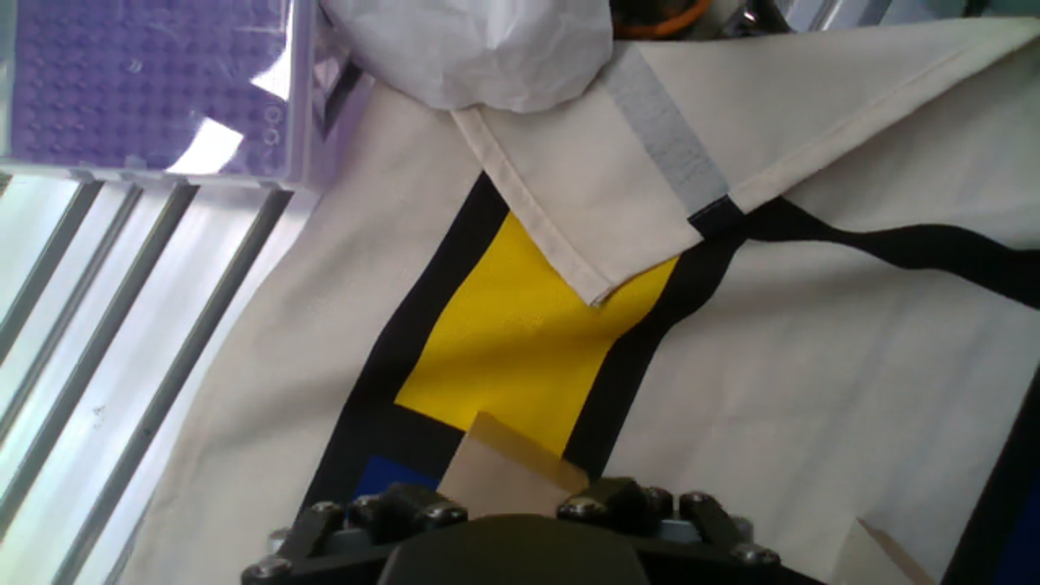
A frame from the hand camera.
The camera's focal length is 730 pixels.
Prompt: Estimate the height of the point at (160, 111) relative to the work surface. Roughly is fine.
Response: 5 cm

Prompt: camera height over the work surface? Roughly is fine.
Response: 39 cm

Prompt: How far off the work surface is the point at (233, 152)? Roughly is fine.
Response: 5 cm

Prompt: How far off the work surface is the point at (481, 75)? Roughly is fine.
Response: 4 cm

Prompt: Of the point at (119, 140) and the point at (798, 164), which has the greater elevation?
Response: The point at (119, 140)

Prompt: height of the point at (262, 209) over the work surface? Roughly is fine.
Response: 0 cm

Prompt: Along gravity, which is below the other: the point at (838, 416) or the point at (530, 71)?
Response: The point at (838, 416)

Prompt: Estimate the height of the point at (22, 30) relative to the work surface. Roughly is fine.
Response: 5 cm

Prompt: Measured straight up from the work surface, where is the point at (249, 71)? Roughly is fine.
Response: 5 cm

